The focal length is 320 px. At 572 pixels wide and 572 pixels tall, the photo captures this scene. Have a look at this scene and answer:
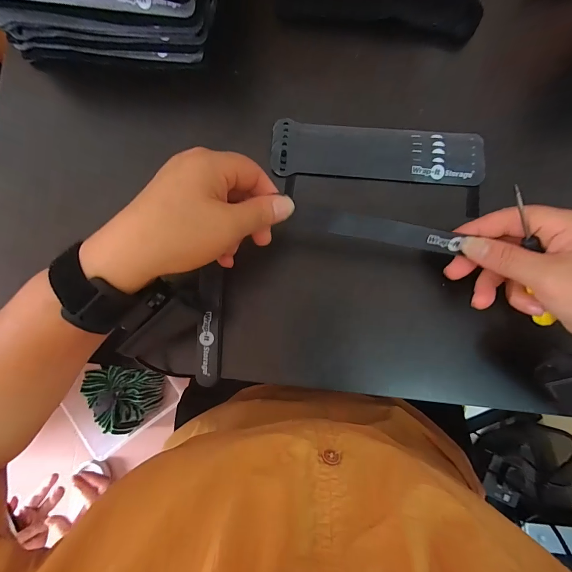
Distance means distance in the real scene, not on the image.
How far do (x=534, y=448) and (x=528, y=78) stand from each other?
0.628 metres

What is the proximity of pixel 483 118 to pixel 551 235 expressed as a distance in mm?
281

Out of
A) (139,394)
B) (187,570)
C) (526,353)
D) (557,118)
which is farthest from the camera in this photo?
(139,394)

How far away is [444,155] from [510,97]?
19.2 centimetres

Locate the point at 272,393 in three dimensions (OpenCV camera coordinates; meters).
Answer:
(-0.015, 0.122, 0.360)

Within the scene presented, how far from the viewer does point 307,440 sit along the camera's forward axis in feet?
0.790

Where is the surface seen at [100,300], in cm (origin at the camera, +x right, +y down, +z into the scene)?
(-11.4, 0.9, 19.4)

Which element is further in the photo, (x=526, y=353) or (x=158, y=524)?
(x=526, y=353)

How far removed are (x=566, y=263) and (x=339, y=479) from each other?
8.24 inches

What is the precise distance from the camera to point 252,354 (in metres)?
0.372

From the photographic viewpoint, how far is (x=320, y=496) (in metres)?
0.210

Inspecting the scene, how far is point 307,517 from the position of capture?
0.199m

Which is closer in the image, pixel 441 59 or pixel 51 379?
pixel 51 379

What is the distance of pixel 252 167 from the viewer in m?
0.233

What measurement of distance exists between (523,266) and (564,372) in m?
0.084

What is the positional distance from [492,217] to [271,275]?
0.697ft

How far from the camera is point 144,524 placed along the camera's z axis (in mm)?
189

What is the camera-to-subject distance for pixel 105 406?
90.1cm

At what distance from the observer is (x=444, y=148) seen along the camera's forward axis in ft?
0.999

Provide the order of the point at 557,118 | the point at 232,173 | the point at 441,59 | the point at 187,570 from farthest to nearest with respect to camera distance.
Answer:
1. the point at 557,118
2. the point at 441,59
3. the point at 232,173
4. the point at 187,570

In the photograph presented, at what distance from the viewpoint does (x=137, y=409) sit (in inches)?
35.39

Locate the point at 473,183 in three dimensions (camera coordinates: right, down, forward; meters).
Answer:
(0.179, -0.098, 0.302)

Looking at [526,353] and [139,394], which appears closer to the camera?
[526,353]
